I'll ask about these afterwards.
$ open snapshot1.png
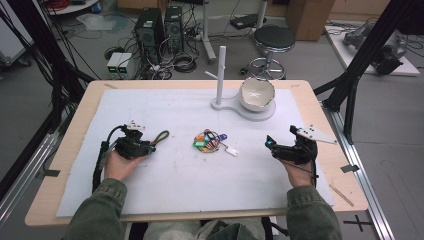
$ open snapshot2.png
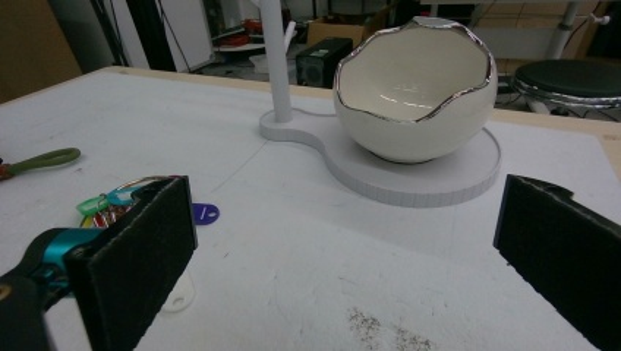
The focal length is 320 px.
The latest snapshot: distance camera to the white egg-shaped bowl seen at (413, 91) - 12.5 inches.
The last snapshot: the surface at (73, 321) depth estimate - 7.8 inches.
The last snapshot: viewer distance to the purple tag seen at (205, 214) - 10.4 inches.
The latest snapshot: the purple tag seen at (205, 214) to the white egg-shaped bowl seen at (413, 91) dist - 9.0 inches.
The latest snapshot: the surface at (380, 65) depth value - 12.3 inches.
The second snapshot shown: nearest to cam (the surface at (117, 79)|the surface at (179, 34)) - The surface at (117, 79).
